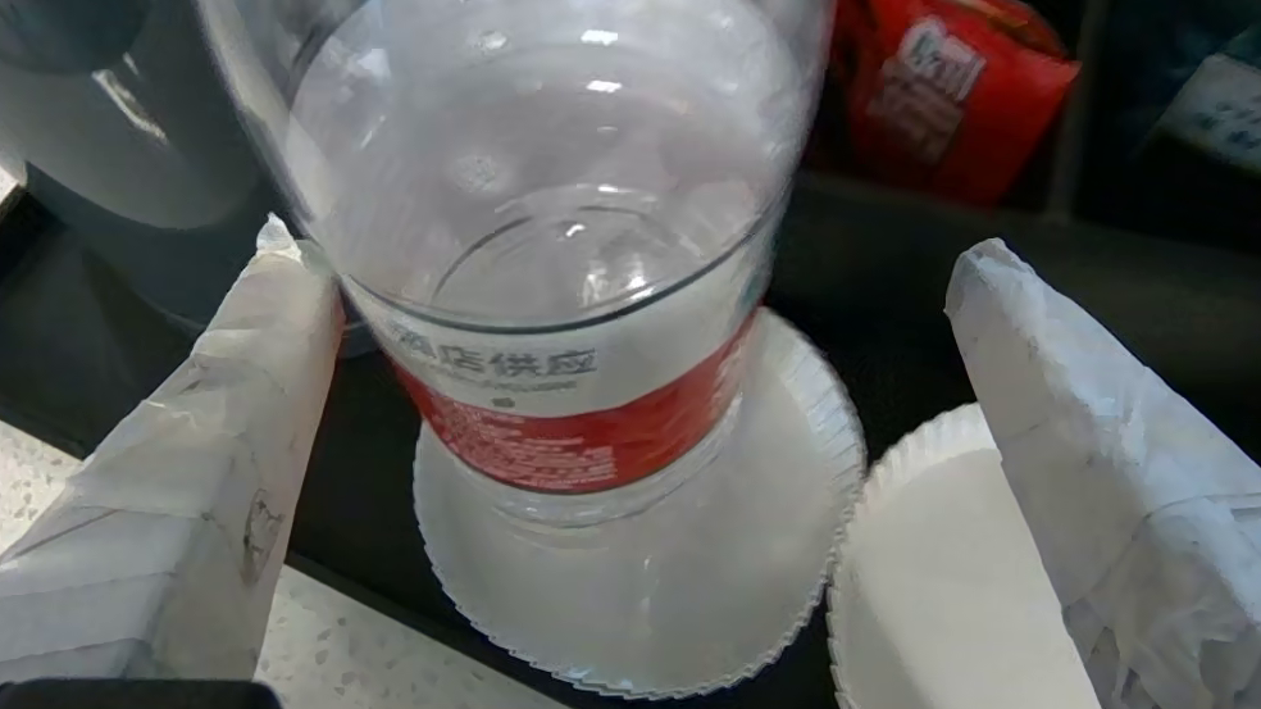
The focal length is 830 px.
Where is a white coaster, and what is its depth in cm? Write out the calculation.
Location: (654, 603)
Edge pixels: (453, 599), (864, 457)
Span in pixels = √((864 - 453)² + (599 - 457)²) = 435 px
True span ≈ 9.8 cm
Depth = focal length · true span / span in pixels = 830 · 9.8 / 435 = 18.7 cm
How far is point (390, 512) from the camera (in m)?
0.205
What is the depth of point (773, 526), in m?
0.185
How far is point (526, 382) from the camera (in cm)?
10.0
